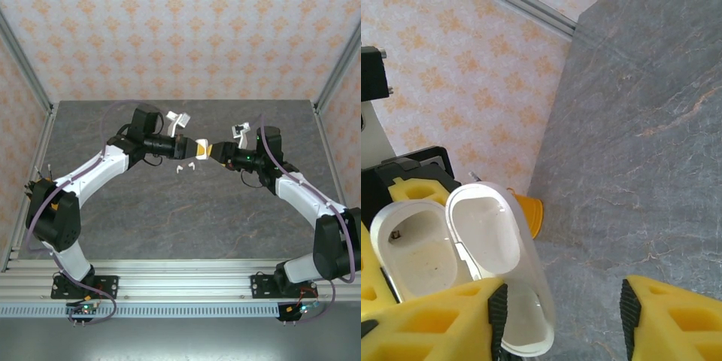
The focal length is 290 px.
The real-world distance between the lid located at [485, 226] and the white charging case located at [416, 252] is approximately 3 cm.
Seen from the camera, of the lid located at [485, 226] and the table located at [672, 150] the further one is the table.
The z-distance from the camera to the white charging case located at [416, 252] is 11 cm.
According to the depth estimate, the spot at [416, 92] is 69 cm from the camera.
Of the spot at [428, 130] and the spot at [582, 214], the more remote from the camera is the spot at [428, 130].
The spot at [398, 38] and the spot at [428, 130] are 21 cm apart.
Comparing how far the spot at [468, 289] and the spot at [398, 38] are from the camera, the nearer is the spot at [468, 289].
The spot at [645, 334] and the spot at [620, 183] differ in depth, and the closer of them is the spot at [645, 334].
